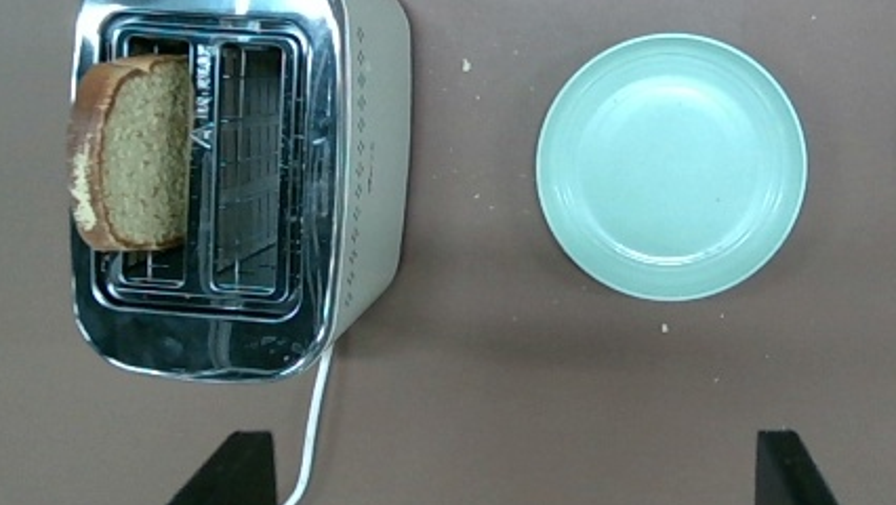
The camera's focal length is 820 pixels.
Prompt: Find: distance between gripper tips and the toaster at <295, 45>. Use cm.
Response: 32.9

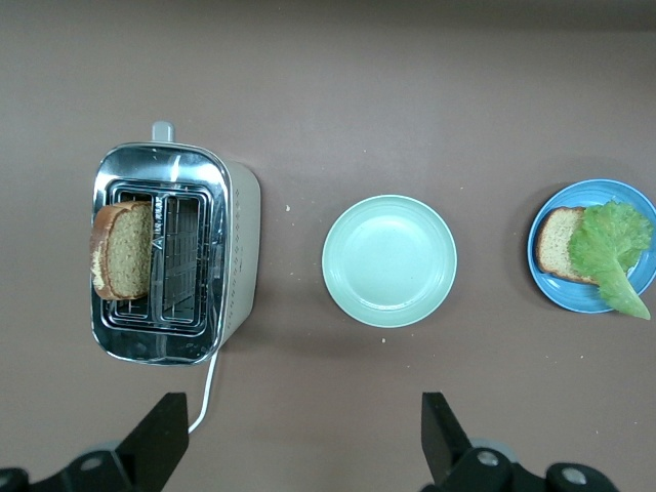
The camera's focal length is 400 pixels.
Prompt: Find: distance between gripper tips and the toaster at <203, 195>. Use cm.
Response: 31.3

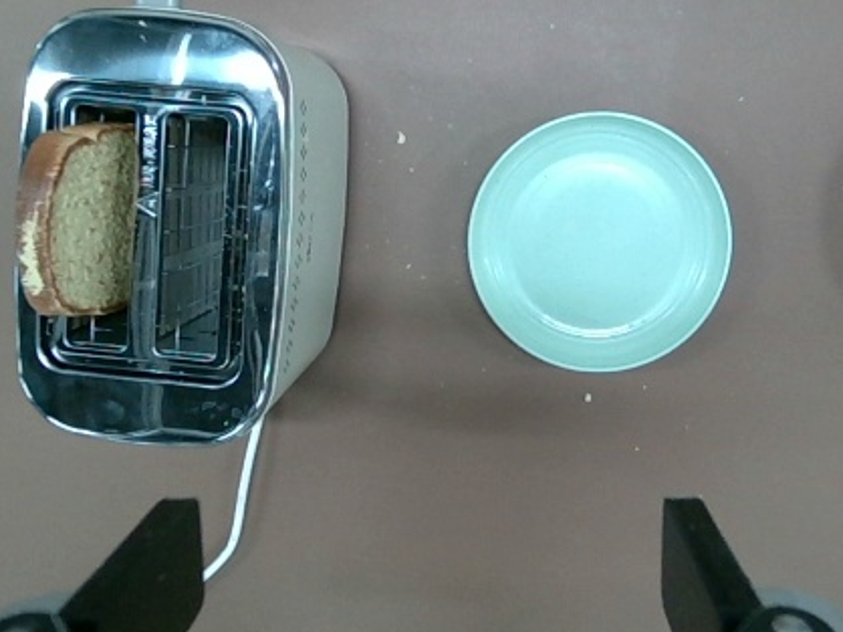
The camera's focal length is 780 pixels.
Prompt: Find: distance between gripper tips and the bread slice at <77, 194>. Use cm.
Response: 33.0

